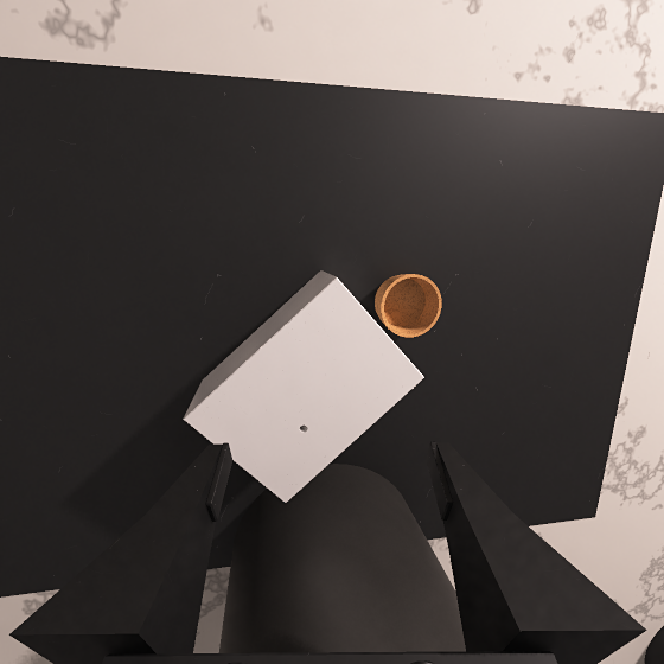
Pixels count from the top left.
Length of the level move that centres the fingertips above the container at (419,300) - 0.074 m
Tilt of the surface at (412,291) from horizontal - 0 deg
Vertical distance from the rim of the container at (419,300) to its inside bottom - 0.016 m
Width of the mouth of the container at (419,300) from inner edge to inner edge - 0.034 m
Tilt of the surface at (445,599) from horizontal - 89 deg
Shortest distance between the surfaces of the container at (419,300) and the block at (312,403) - 0.006 m
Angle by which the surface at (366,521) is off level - 89 deg
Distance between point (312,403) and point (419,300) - 0.101 m
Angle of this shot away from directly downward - 16 deg
